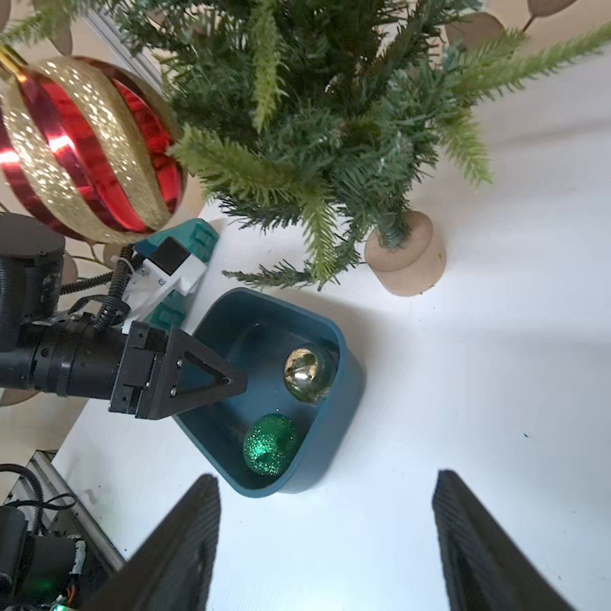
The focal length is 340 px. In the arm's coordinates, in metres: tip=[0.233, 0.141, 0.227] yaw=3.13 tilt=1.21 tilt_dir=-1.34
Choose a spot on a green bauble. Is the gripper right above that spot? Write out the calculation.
Green bauble: pixel (272, 442)
Spot straight below the gripper: (482, 558)
Offset right in the image ≈ -0.160 m
Offset up in the image ≈ 0.087 m
Image right, in the arm's axes = (cos(yaw), sin(yaw)) = (cos(3.13), sin(3.13)) = (-1.000, 0.012)
Image up, in the arm's axes = (-sin(yaw), cos(yaw)) = (-0.012, -1.000)
Move = offset right × image right + offset up × image up = -0.160 × (-1.000, 0.012) + 0.087 × (-0.012, -1.000) = (0.159, -0.089) m
Target = tip + move = (0.233, 0.141) + (0.159, -0.089) = (0.392, 0.052) m
Distance to move = √(0.159² + (-0.089)²) = 0.182 m
Lined up (within 0.02 m)? 0.182 ≥ 0.02, so no
